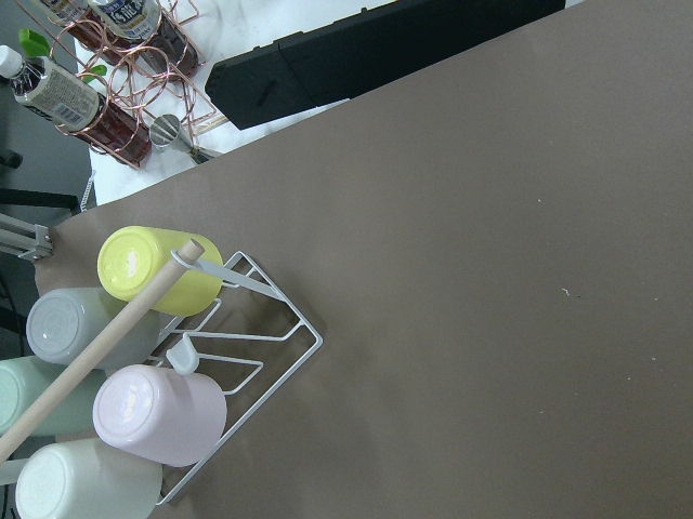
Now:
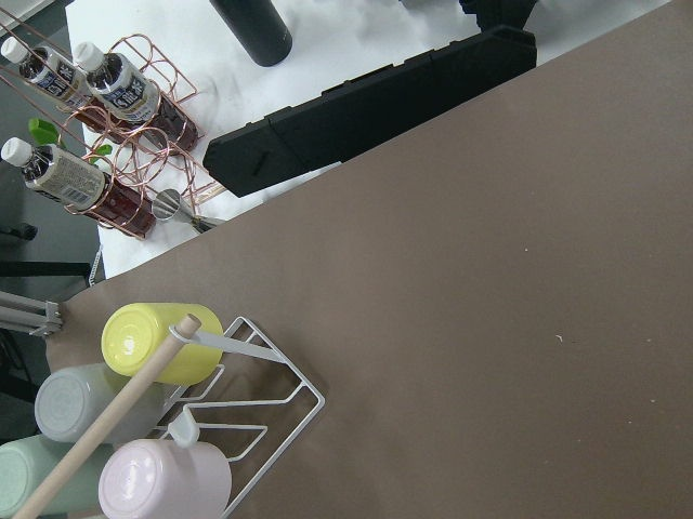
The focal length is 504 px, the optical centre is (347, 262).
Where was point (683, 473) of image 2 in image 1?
[676, 428]
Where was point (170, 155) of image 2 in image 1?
[169, 80]
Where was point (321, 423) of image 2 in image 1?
[317, 362]
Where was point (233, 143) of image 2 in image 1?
[239, 67]
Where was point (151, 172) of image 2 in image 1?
[148, 96]
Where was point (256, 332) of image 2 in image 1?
[255, 268]
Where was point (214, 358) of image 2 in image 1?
[213, 290]
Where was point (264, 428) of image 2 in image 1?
[260, 364]
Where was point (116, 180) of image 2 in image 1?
[111, 101]
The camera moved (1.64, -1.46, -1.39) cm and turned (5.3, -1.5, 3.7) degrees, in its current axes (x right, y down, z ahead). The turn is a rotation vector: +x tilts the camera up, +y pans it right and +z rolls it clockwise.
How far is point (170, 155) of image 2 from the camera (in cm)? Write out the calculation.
Same point in image 1: (169, 80)
Lens distortion: small
Without the rotation = (169, 80) rotated by (-5.3, 1.5, -3.7) degrees = (179, 143)
Disparity in y = 143 - 155 = -12 px
Pixels from centre = 143 - 262 = -119 px
Depth = (focal length * move down - pixels from centre * move ahead) / disparity = (504 * (-1.46) - (-119) * (-1.39)) / (-12) = (-735.84 - 165.41) / (-12) = -901.25 / (-12) = 75.1 cm
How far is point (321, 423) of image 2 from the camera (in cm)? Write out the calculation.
Same point in image 1: (317, 362)
Lens distortion: small
Without the rotation = (317, 362) rotated by (-5.3, 1.5, -3.7) degrees = (338, 413)
Disparity in x = 338 - 321 = 17 px
Pixels from centre = 338 - 347 = -9 px
Depth = (focal length * move right - pixels from centre * move ahead) / disparity = (504 * 1.64 - (-9) * (-1.39)) / 17 = (826.56 - 12.51) / 17 = 814.05 / 17 = 47.9 cm
